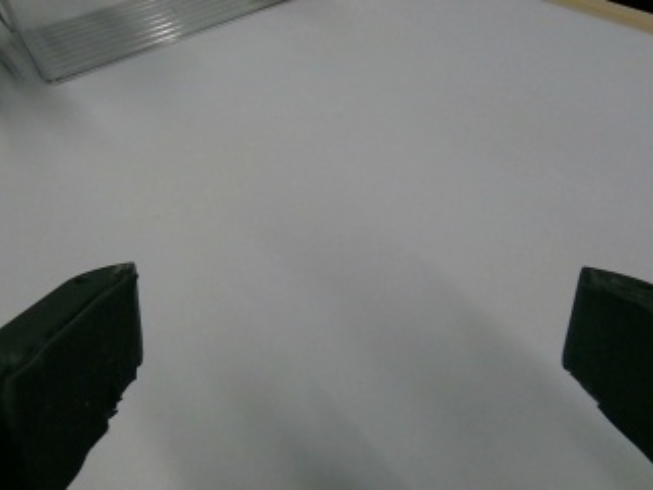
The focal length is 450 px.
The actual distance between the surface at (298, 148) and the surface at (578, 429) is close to 185 millimeters.
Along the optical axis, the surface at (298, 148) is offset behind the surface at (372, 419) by 97 millimeters.
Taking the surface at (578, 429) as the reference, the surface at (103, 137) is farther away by 110 millimeters.
